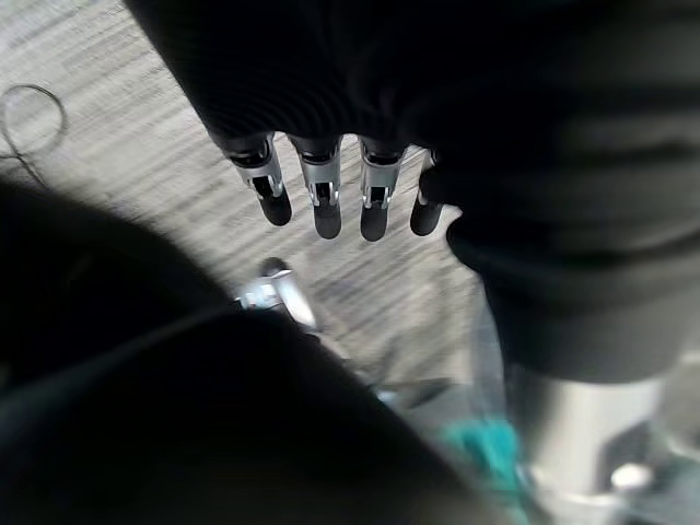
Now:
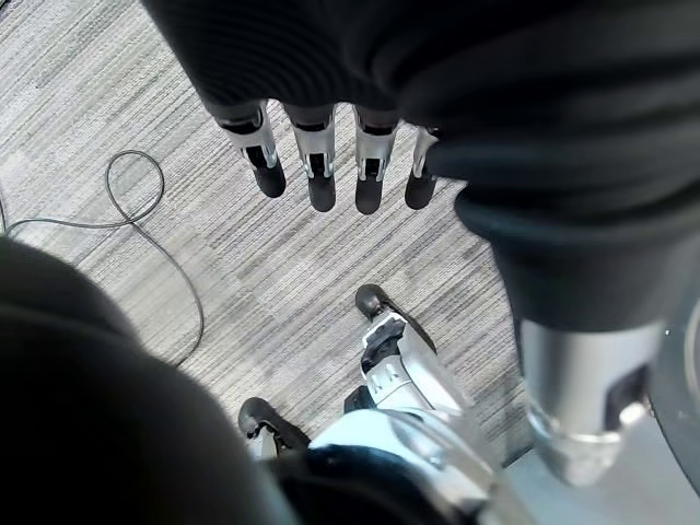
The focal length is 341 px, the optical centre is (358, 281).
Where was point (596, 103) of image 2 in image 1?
on the gripper
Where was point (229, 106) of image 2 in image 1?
on the gripper
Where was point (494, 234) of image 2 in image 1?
on the gripper
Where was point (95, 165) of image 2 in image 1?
out of view
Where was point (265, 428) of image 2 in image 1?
hidden
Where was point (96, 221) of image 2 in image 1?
out of view
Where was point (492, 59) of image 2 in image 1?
on the gripper
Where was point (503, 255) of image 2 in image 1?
on the gripper
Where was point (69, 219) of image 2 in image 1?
out of view
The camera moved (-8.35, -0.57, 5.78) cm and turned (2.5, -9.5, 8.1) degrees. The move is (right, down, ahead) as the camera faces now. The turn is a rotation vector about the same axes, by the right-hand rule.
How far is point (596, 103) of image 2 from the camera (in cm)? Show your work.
In image 1: it moves with the camera, so can't triangulate
Estimated depth ≈ 4.9 cm
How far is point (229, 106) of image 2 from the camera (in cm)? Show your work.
In image 1: it moves with the camera, so can't triangulate
Estimated depth ≈ 9.1 cm
